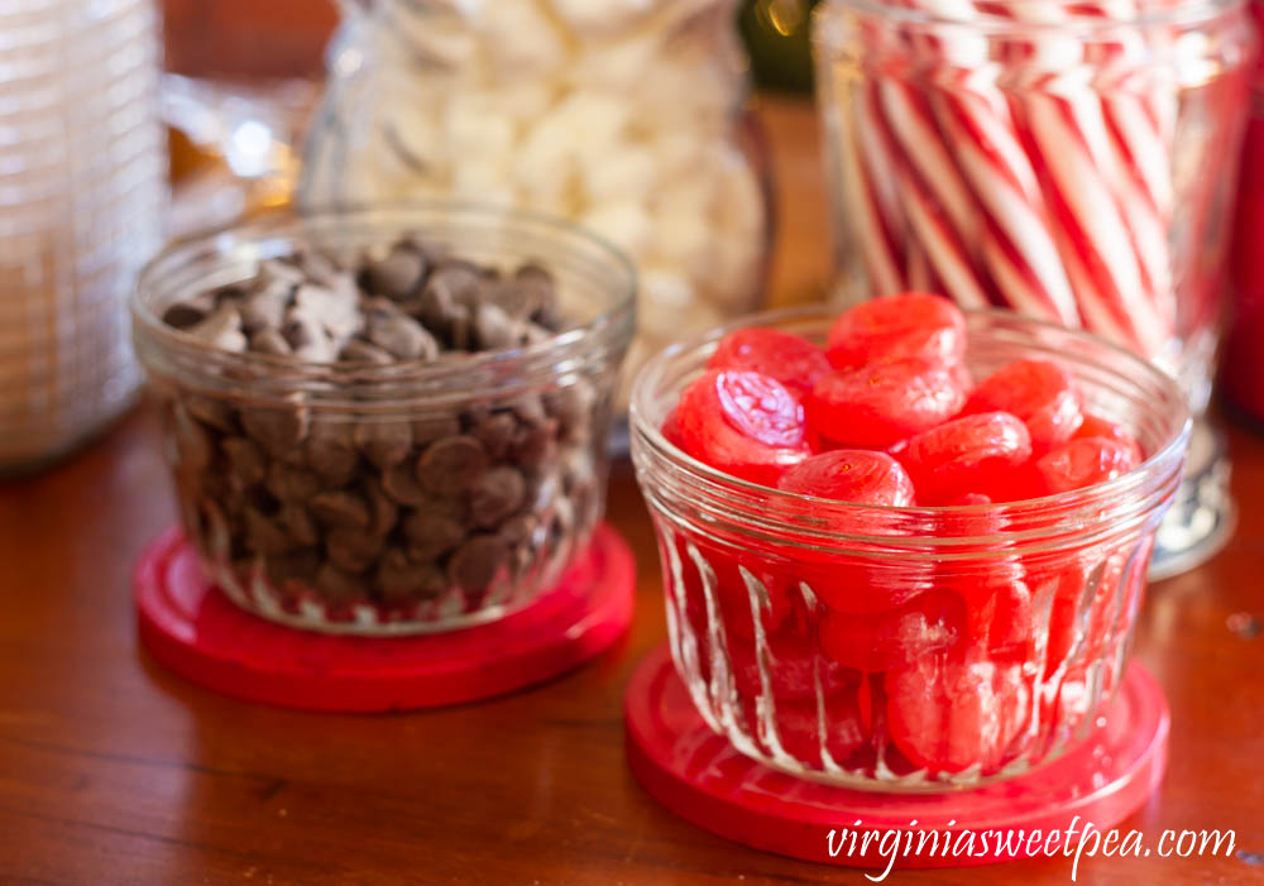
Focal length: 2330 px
Q: For this image, is the camera closer to the glass jar rim at (887, 515) or not, when compared with the jar filled with chocolate chips at (387, 408)?
A: Yes B: No
A: A
Q: Looking at this photo, what's the depth of the red and white peppermint stick at (1091, 224)?
A: 1.032 meters B: 0.495 meters C: 2.152 meters
A: B
Q: Which has more distance from the camera: the jar filled with red candy at (905, 532) or pixel (740, 124)?
A: the jar filled with red candy at (905, 532) B: pixel (740, 124)
A: B
Q: distance camera the red jar lid at (841, 810)
A: 0.426 meters B: 0.268 meters
A: A
Q: What's the depth to pixel (697, 415)?
A: 0.705 meters B: 0.423 meters
A: B
Q: In this photo, does pixel (27, 434) lie less than 0.3 meters from the point the shot was taken from?
A: No B: Yes
A: A
Q: What's the distance to pixel (137, 683) from the camera position?
A: 0.485 meters B: 0.870 meters C: 1.563 meters
A: A
